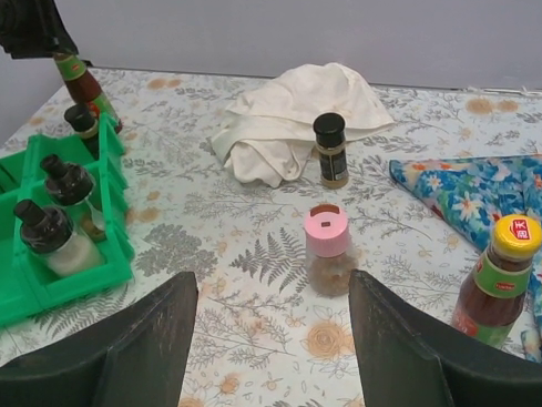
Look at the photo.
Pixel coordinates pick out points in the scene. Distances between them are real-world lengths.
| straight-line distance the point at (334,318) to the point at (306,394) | 90 mm |
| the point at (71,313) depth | 567 mm |
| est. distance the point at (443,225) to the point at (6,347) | 583 mm |
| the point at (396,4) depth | 684 mm |
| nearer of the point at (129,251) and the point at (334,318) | the point at (334,318) |
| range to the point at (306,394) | 444 mm |
